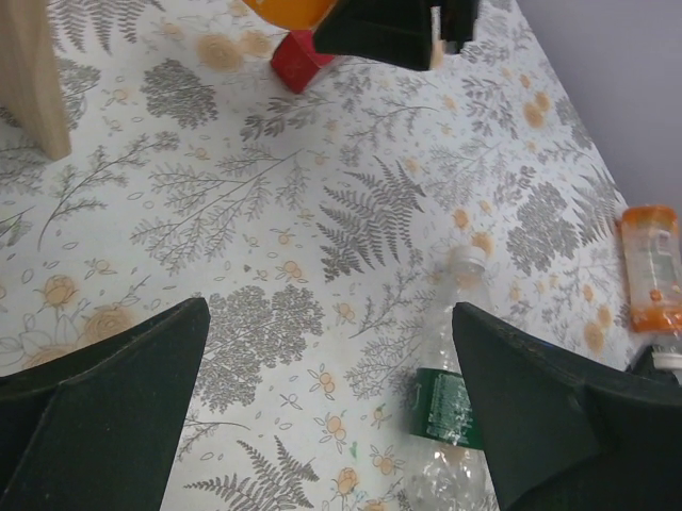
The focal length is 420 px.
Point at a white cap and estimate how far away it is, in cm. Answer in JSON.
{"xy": [467, 252], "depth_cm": 43.6}
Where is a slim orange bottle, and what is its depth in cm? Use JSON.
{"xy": [650, 228], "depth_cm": 55.6}
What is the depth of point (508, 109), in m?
0.547
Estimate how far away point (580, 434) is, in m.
0.076
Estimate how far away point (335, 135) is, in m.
0.404
